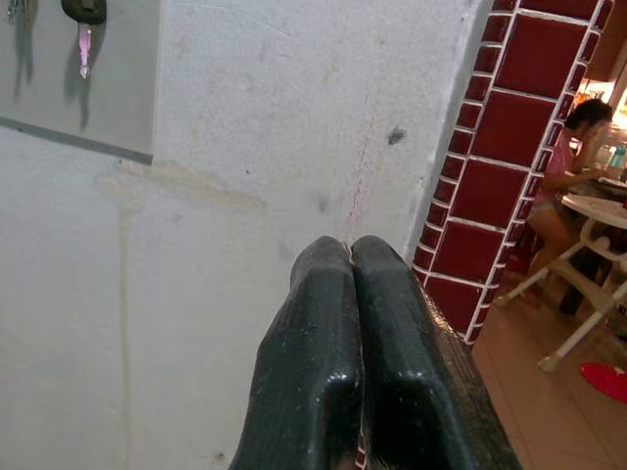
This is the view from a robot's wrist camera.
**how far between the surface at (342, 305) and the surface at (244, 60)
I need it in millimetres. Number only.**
340

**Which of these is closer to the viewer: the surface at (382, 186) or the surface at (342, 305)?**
surface at (342, 305)

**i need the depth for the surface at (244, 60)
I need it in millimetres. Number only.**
355

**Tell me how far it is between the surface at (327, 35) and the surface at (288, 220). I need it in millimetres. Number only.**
172

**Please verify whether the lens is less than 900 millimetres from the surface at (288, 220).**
Yes

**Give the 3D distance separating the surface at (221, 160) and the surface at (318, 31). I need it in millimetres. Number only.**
148

